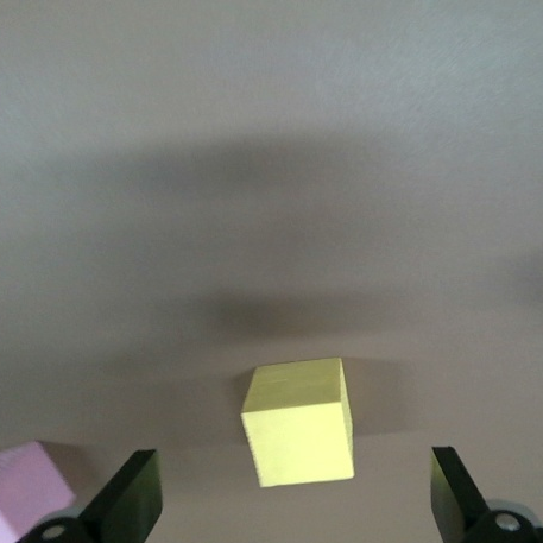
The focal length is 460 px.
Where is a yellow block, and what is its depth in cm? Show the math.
Pixel: (296, 412)
Edges: (290, 362), (303, 482)
Apparent span = sqrt((303 - 290)^2 + (482 - 362)^2) = 121 px
Real span ≈ 8.0 cm
Distance = focal length * real span / apparent span = 460 * 8.0 / 121 = 30.4 cm
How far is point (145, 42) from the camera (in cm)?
26.7
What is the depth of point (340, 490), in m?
0.378
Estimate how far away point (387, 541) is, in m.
0.395
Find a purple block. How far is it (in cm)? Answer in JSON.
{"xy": [11, 487], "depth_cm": 33.9}
